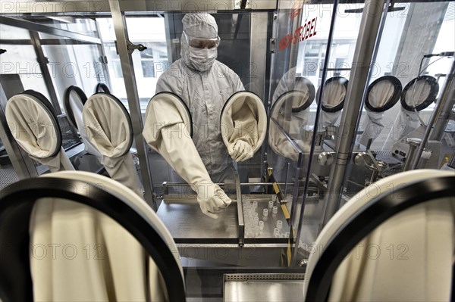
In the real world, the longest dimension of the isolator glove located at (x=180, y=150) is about 2.3 ft.
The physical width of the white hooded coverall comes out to 1.9 ft.
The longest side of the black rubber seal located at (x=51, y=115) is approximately 1.2 ft.
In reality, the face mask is 0.6 ft wide.
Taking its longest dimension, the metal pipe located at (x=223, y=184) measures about 2.8 ft.
